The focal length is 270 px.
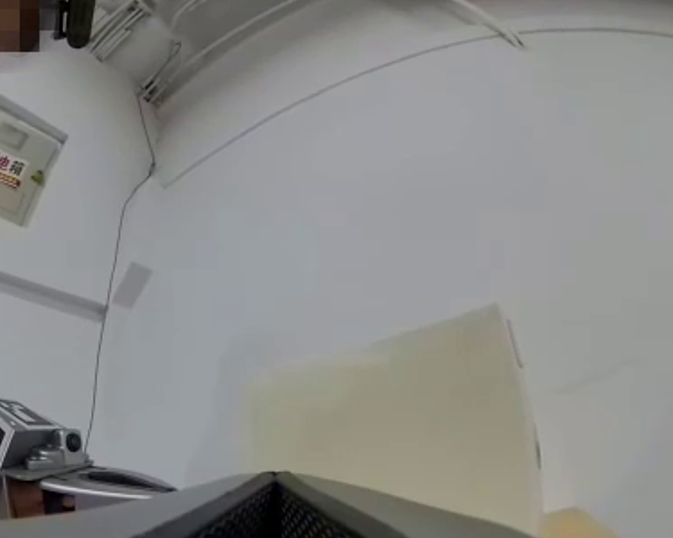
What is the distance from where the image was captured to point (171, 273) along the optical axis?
814 millimetres

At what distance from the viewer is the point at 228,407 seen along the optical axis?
1.896 ft

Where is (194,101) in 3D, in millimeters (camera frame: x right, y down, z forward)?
(-690, -923, 1243)

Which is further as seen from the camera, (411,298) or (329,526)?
(411,298)

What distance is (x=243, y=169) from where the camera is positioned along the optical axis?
889 mm

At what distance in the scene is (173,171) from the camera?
1.04 metres

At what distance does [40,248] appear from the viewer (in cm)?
57.2

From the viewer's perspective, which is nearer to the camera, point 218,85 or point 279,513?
point 279,513

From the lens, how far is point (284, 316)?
639 millimetres

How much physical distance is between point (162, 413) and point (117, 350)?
1.113ft

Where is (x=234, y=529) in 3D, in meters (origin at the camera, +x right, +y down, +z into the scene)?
(-0.029, 0.081, 0.056)

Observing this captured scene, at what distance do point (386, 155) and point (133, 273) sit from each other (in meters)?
0.90

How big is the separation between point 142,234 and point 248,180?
48.3 centimetres

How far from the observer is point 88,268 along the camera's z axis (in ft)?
2.35

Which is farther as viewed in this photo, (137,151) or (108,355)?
(137,151)

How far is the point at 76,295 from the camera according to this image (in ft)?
2.13

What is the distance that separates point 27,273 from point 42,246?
10.9 cm
